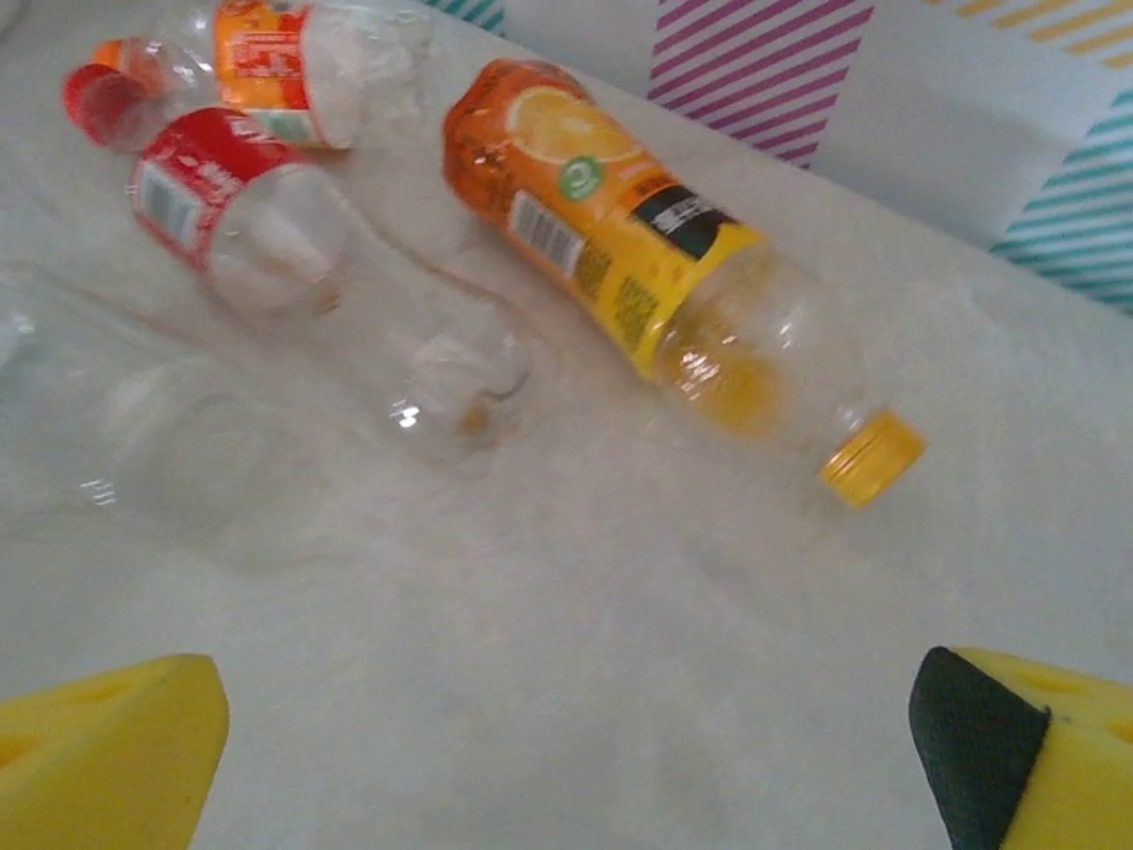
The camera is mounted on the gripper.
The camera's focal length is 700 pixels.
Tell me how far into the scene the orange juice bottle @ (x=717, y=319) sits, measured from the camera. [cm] 22.1
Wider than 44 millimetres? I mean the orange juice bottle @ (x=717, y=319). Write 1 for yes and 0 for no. 1
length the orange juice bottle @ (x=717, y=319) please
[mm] 200
